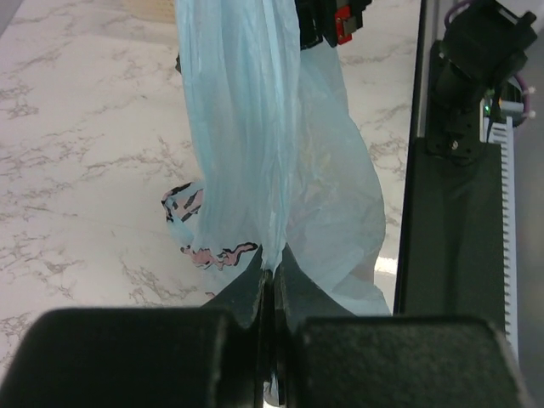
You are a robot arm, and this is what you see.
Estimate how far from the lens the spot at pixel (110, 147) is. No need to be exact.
19 in
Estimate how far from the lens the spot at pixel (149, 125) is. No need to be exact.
20 in
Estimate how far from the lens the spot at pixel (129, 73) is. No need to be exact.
21 in
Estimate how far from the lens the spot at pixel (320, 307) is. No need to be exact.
3 in
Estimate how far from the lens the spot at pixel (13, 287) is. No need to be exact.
17 in
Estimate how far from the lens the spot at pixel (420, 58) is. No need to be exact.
20 in
